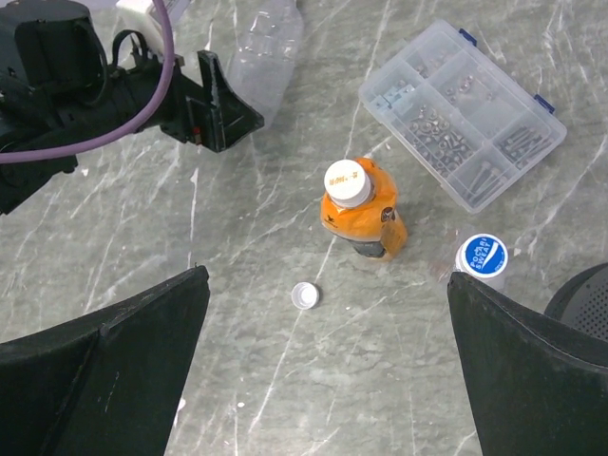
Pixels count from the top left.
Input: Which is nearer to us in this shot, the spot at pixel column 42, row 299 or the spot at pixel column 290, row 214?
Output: the spot at pixel column 290, row 214
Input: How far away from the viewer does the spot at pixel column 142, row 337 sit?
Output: 10.6 cm
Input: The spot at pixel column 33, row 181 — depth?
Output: 35.6 cm
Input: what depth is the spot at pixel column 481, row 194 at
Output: 42.5 cm
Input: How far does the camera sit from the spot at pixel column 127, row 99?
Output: 40.2 cm
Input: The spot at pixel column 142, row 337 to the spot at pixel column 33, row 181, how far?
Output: 31.5 cm
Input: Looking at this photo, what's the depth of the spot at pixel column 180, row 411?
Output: 51.9 cm
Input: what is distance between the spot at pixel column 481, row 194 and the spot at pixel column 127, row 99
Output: 36.5 cm
